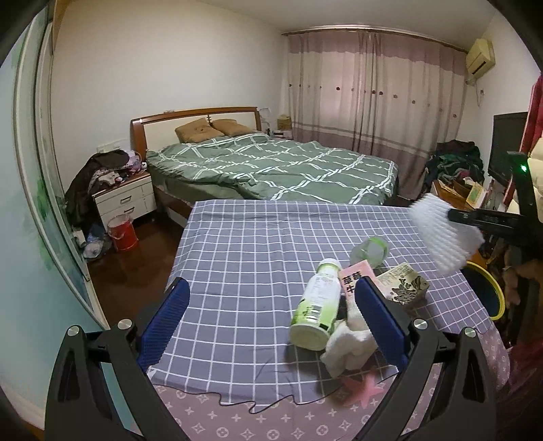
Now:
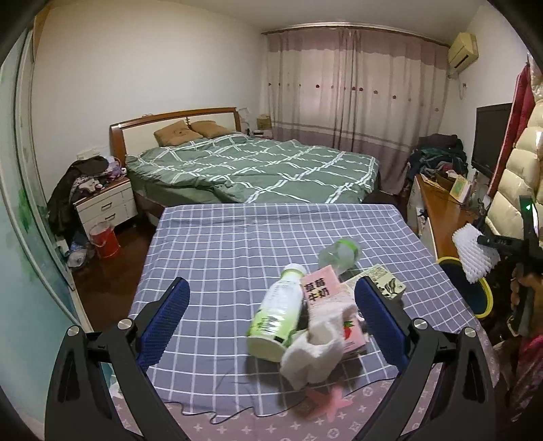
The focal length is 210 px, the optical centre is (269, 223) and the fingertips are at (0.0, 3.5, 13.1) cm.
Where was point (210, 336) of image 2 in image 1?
[249, 326]
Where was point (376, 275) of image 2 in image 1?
[403, 272]
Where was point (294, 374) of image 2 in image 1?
[336, 360]
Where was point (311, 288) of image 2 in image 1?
[348, 281]
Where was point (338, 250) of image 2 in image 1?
[368, 248]
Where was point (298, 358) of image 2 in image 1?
[344, 343]
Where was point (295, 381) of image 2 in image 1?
[335, 368]
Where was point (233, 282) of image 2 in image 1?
[270, 274]
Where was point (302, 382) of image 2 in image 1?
[340, 370]
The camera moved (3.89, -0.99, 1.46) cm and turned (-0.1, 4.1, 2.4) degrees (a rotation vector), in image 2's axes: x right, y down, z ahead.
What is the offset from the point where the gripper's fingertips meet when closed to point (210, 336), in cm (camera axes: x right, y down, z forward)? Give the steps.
Match in image 1: (249, 326)
Lens distortion: too large to triangulate
Depth ≈ 24.2 cm
Right of the camera ≈ -7.9 cm
Down from the camera ≈ 15.0 cm
Offset = (right, down, depth) − fingertips = (-7.9, 15.0, 24.2) − (0.0, 3.5, 13.1) = (-7.9, 11.5, 11.1) cm
If I closed now, would that point be between the fingertips? no
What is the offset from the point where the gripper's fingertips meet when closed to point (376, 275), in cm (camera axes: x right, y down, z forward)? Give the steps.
Match in image 1: (403, 272)
Lens distortion: too large to triangulate
Depth ≈ 30.4 cm
Right of the camera ≈ 17.6 cm
Down from the camera ≈ 8.5 cm
Offset = (right, down, depth) − fingertips = (17.6, 8.5, 30.4) − (0.0, 3.5, 13.1) = (17.6, 5.0, 17.3) cm
If I closed now, would that point be between the fingertips? no
